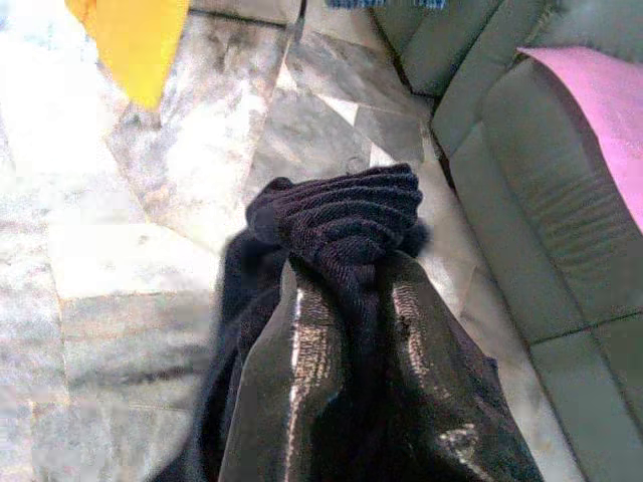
the pink cloth at x=593, y=111 to the ribbed cloth at x=342, y=216 straight line (centimeters): 86.1
the ribbed cloth at x=342, y=216 depth estimate (centimeters): 8.4
depth to the spot at x=225, y=123 (centimeters): 97.9
